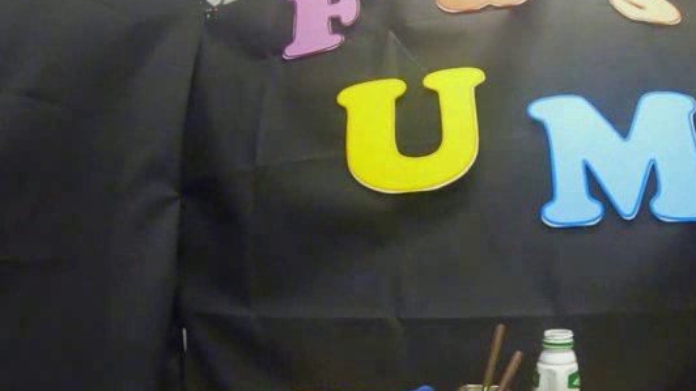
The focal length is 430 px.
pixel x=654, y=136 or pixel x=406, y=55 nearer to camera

pixel x=654, y=136

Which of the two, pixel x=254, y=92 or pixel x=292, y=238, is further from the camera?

pixel x=254, y=92

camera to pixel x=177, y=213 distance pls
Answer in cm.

107.9 cm

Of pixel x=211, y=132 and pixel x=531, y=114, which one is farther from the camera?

pixel x=211, y=132

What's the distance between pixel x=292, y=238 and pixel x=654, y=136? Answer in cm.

78.9 cm

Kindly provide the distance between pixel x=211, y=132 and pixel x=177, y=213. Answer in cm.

25.8 cm

